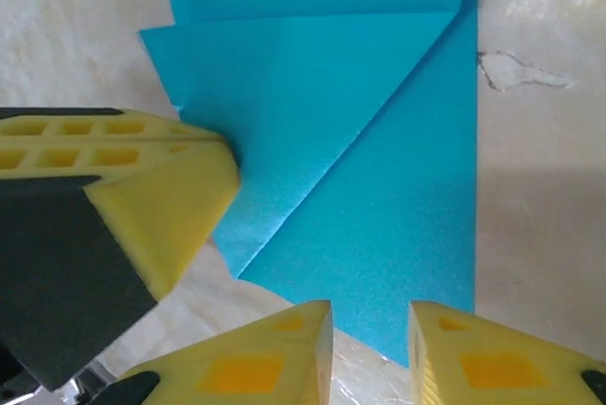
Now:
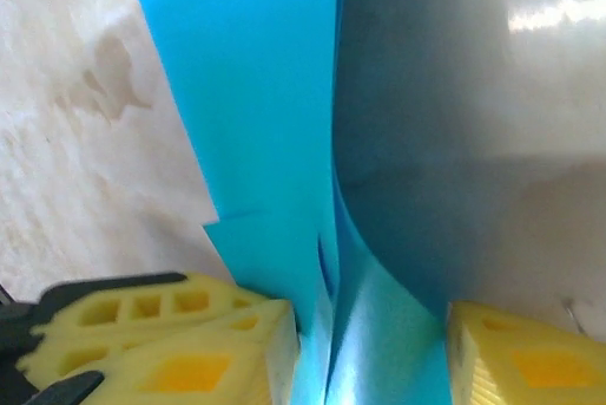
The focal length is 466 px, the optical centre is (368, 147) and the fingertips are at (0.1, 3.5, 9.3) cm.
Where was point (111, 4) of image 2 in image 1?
out of view
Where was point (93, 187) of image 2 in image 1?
[86, 72]
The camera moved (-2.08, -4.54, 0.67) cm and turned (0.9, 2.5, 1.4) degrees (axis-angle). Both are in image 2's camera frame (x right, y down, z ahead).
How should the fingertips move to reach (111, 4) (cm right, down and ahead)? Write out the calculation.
Match in image 1: out of view, so can't triangulate
Depth ≈ 14.4 cm
Right of the camera = (x − centre x) × depth / focal length = (111 − 368) × 14.4 / 466 = -7.9 cm
Down from the camera = (y − centre y) × depth / focal length = (4 − 147) × 14.4 / 466 = -4.4 cm
From the fingertips = (right, down, depth) − fingertips = (-7.9, -4.4, 14.4) − (0.1, 3.5, 9.3) = (-8.0, -7.9, 5.1) cm
If I closed now, would that point be between the fingertips? no
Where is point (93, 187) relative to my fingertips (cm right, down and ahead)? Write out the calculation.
Match in image 1: (86, 72)
Lens distortion: small
With the camera's turn undone = (86, 72) rotated by (-0.9, -2.5, -1.4) degrees = (56, 85)
Shift in y = 85 − 187 = -102 px
Pixels from centre = 85 − 147 = -62 px
Depth = (focal length × move down − pixels from centre × move ahead) / shift = (466 × (-4.54) − (-62) × 0.67) / (-102) = (-2115.64 − (-41.54)) / (-102) = -2074.1 / (-102) = 20.3 cm
Right of the camera ≈ -12.1 cm
Down from the camera ≈ 1.7 cm
From the fingertips = (right, down, depth) − fingertips = (-12.1, 1.7, 20.3) − (0.1, 3.5, 9.3) = (-12.2, -1.8, 11.0) cm
If I closed now, would that point be between the fingertips? no
